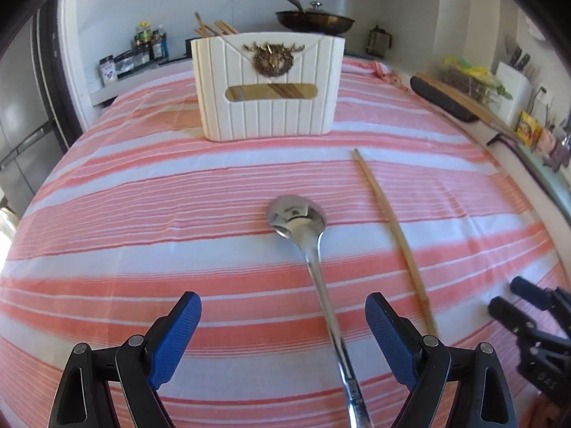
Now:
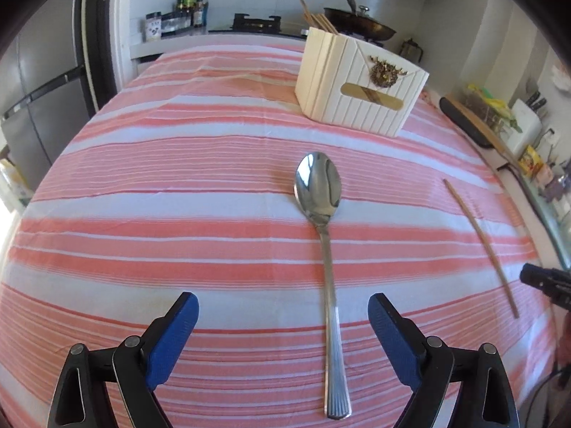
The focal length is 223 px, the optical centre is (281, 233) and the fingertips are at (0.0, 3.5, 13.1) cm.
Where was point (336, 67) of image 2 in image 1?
[209, 72]
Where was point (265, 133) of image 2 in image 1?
[149, 174]
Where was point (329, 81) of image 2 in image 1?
[209, 91]
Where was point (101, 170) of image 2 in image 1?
[38, 234]
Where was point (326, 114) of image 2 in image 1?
[223, 130]
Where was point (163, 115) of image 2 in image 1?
[83, 172]
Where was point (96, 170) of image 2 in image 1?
[34, 234]
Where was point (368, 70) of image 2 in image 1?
[249, 62]
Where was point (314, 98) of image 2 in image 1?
[204, 115]
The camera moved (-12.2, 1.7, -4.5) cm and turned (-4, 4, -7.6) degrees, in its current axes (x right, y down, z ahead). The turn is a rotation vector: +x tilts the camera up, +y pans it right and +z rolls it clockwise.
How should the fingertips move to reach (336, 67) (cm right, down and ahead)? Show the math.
Same point in image 1: (209, 72)
Lens distortion: too large to triangulate
Depth ~ 19.8 cm
Right of the camera ~ 6.3 cm
Down from the camera ~ -19.3 cm
Offset = (right, down, depth) - fingertips = (6.3, -19.3, 19.8) - (0.0, 3.5, 13.1) = (6.3, -22.8, 6.7) cm
Between the fingers? no
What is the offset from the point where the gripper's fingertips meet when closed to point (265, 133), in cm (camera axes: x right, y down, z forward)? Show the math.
Same point in image 1: (149, 174)
Lens distortion: too large to triangulate
Depth ~ 22.6 cm
Right of the camera ~ -1.8 cm
Down from the camera ~ -11.0 cm
Offset = (right, down, depth) - fingertips = (-1.8, -11.0, 22.6) - (0.0, 3.5, 13.1) = (-1.8, -14.5, 9.5) cm
Between the fingers? no
